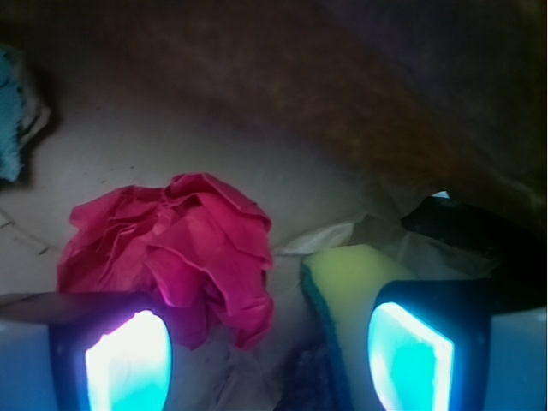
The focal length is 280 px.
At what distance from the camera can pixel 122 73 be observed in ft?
0.34

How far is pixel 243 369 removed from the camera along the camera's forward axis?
0.345ft

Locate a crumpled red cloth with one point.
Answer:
[181, 248]

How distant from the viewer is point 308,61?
83 mm

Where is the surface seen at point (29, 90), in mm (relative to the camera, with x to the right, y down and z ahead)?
(-79, -40, 89)

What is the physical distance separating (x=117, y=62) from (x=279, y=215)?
0.08m

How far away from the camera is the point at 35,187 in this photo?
9.6 centimetres

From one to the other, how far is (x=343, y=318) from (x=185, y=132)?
86 millimetres

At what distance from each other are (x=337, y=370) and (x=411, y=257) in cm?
5.5

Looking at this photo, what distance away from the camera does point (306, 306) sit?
0.11 meters

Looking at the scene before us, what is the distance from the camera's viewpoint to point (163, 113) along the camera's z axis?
0.11 m

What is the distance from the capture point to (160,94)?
10.6 cm

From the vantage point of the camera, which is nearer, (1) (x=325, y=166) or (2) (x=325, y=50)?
(2) (x=325, y=50)

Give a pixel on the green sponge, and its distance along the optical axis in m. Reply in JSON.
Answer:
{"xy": [347, 274], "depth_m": 0.090}

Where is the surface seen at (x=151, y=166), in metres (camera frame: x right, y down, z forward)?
(-0.041, -0.016, 0.106)

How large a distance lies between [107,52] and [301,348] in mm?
133

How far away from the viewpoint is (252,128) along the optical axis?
110 mm
